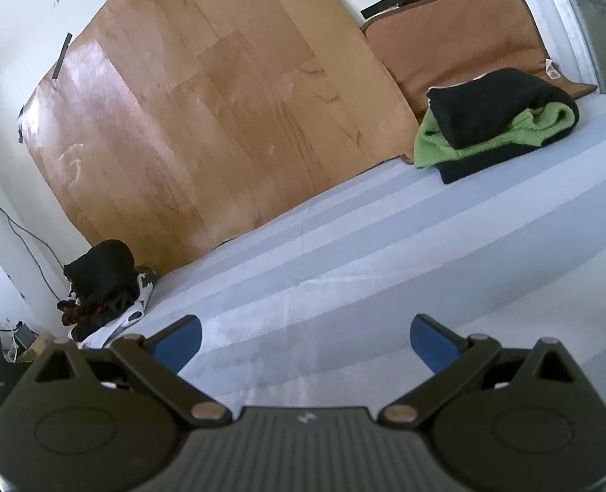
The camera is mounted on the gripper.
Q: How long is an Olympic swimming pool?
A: 50 metres
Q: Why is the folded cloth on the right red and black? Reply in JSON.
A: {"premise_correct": false, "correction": "The folded cloth on the right is green and black, not red and black."}
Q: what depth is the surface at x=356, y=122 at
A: Approx. 0.528 m
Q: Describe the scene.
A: A wide, flat surface covered with a pale grey and white sheet stretches out in front of a two-fingered gripper. A folded green and black cloth lies at the right, and a dark pile of cloth sits at the left. Behind them are a large brown wooden panel and a brown padded-looking piece against a white wall.
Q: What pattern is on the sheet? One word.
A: Striped
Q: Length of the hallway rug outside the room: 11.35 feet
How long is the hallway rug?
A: The hallway rug is 11.35 feet long.
